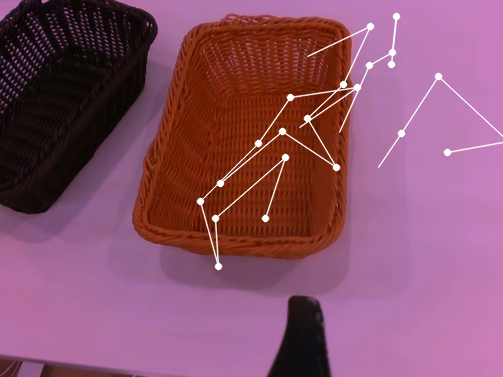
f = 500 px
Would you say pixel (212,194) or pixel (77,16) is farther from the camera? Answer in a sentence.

Checking pixel (212,194) against pixel (77,16), the farther from the camera turns out to be pixel (77,16).

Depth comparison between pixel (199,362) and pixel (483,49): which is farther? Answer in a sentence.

Looking at pixel (199,362) and pixel (483,49), the one further back is pixel (483,49).

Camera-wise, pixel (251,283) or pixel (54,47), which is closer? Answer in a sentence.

Looking at pixel (251,283) and pixel (54,47), the camera sits closer to pixel (251,283).

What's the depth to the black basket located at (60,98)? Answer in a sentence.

Relative to the camera, the black basket located at (60,98) sits at a depth of 667 mm.

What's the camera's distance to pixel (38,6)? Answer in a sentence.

Measured from the camera, pixel (38,6) is 671 mm away.

